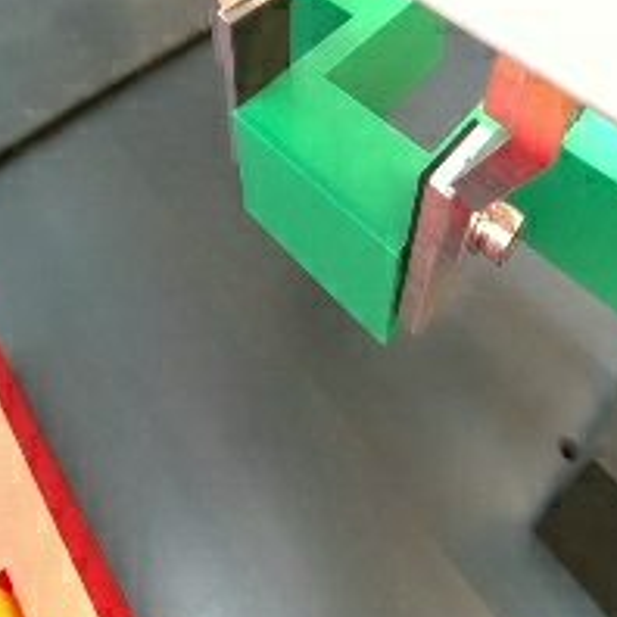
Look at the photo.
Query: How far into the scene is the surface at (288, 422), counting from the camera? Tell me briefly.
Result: Roughly 0.195 meters from the viewpoint.
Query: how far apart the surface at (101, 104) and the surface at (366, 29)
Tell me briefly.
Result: About 0.178 meters, straight-line.
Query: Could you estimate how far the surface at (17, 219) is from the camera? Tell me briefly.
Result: Depth: 0.243 meters.
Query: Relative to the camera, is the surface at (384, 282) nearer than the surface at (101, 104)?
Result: Yes.
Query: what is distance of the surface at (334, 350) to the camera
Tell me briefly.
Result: Close to 0.211 meters.
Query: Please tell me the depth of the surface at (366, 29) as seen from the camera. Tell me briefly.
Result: Looks like 0.178 meters.
